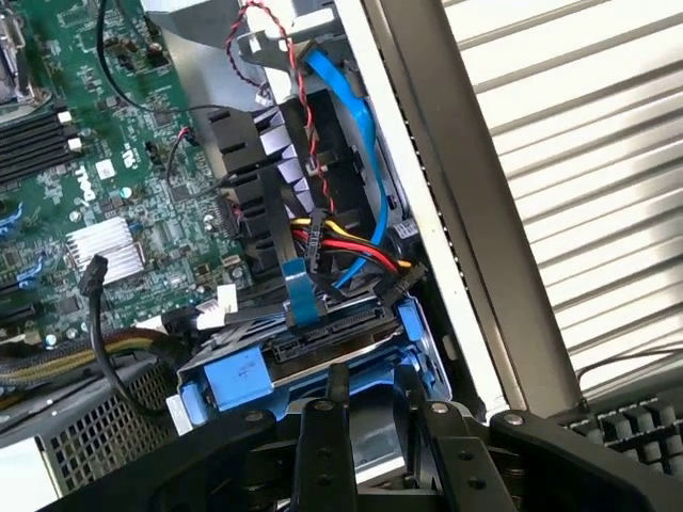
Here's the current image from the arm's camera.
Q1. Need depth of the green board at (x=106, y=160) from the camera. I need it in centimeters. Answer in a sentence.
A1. The green board at (x=106, y=160) is at a depth of 32.1 cm.

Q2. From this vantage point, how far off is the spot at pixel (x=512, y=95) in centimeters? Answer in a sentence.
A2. The z-distance from the camera to the spot at pixel (x=512, y=95) is 36.3 cm.

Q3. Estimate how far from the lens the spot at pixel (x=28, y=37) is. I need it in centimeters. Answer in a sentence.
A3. Measured from the camera, the spot at pixel (x=28, y=37) is 31.8 cm away.

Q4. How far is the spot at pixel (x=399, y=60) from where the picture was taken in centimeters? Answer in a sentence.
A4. The depth of the spot at pixel (x=399, y=60) is 18.1 cm.

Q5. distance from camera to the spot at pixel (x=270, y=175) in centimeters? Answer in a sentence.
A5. From the lens, the spot at pixel (x=270, y=175) is about 18.2 cm away.

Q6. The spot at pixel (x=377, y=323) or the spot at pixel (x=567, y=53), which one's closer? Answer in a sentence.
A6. Looking at the spot at pixel (x=567, y=53) and the spot at pixel (x=377, y=323), what sits nearer the lens is the spot at pixel (x=377, y=323).

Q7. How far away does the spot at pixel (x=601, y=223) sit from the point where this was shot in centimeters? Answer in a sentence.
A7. The distance from the camera to the spot at pixel (x=601, y=223) is 37.2 cm.

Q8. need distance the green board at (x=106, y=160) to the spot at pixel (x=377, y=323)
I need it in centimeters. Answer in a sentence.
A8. The real-world distance between the green board at (x=106, y=160) and the spot at pixel (x=377, y=323) is approximately 25.6 cm.

